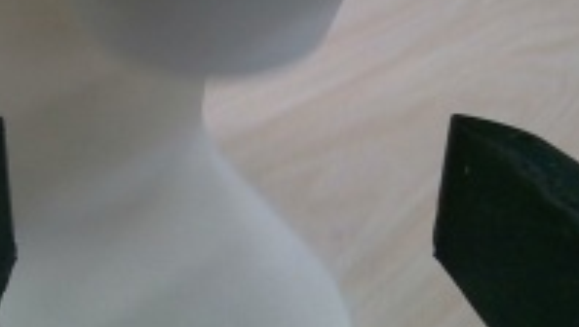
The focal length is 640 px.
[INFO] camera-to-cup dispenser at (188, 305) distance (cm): 21
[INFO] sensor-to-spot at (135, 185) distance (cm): 24
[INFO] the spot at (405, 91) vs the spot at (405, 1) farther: spot at (405, 1)
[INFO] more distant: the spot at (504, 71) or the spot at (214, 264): spot at (504, 71)
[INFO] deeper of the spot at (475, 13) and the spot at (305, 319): spot at (475, 13)
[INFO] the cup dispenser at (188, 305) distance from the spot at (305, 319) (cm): 4
